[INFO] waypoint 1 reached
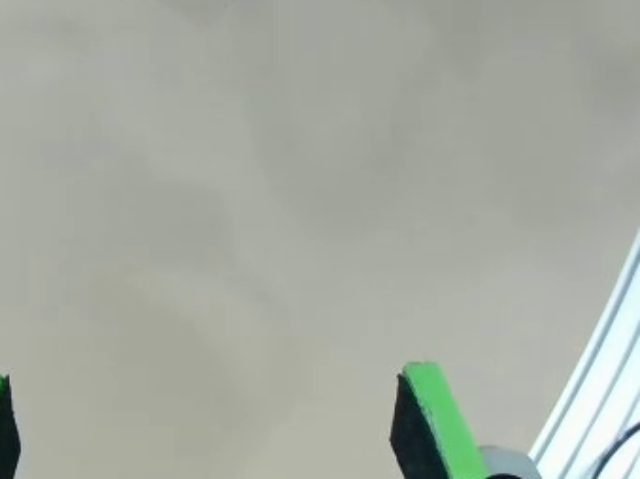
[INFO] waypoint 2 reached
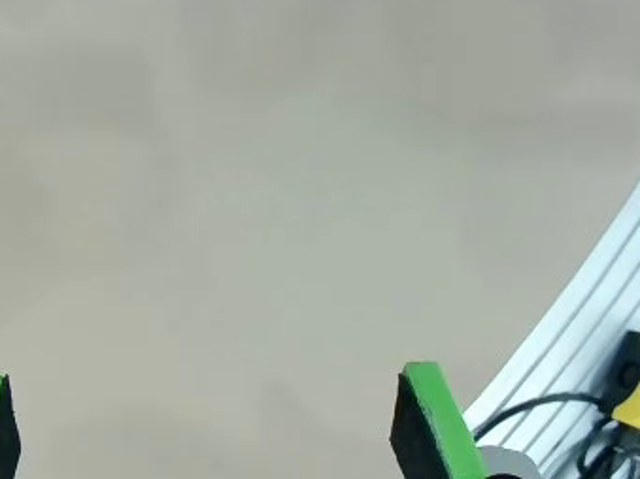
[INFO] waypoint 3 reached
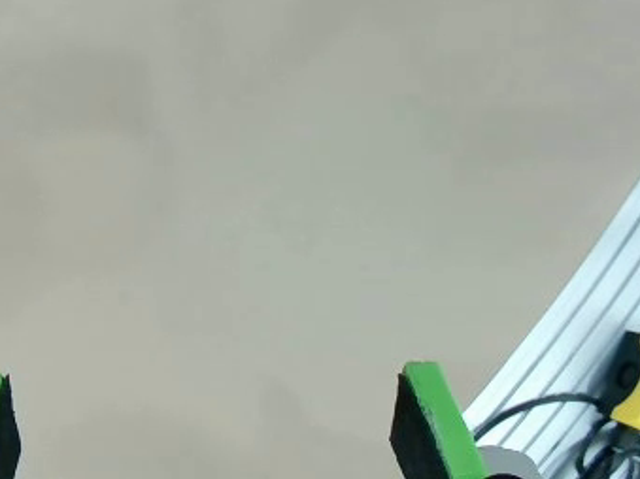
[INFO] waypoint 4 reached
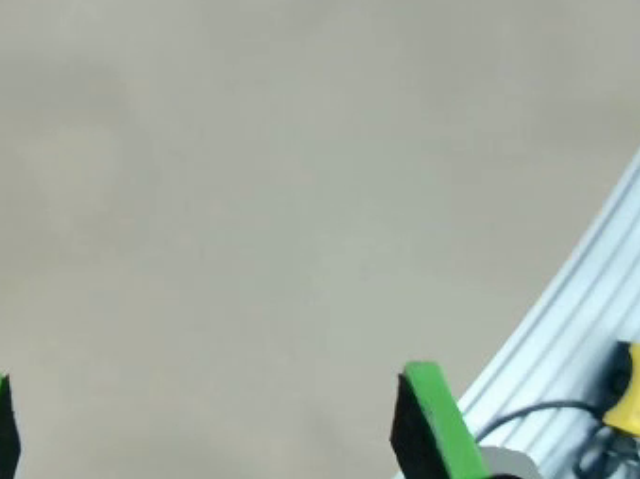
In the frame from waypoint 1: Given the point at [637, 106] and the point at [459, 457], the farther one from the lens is the point at [637, 106].
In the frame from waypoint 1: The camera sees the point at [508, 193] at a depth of 35.7 centimeters.
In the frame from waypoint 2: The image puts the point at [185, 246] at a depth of 31.2 centimeters.
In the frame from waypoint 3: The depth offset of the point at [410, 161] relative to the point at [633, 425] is -20.3 centimeters.
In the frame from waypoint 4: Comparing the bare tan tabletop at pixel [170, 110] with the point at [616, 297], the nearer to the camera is the bare tan tabletop at pixel [170, 110].
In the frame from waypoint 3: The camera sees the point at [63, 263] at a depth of 29.5 centimeters.
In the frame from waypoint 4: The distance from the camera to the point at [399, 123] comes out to 38.2 centimeters.
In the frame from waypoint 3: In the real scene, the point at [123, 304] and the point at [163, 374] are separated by 4.1 centimeters, point to point.
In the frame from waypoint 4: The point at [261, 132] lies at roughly 35.9 centimeters from the camera.
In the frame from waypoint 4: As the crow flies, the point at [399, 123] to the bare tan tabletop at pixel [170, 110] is 12.8 centimeters.
